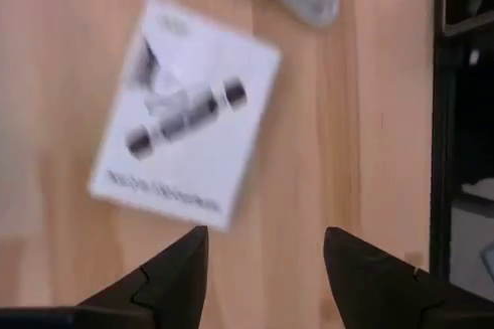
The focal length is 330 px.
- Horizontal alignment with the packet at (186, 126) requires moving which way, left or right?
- left
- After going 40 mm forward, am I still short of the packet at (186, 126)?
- yes
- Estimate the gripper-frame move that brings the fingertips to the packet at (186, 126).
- left by 40 mm, up by 22 mm and forward by 92 mm
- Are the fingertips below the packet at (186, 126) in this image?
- yes
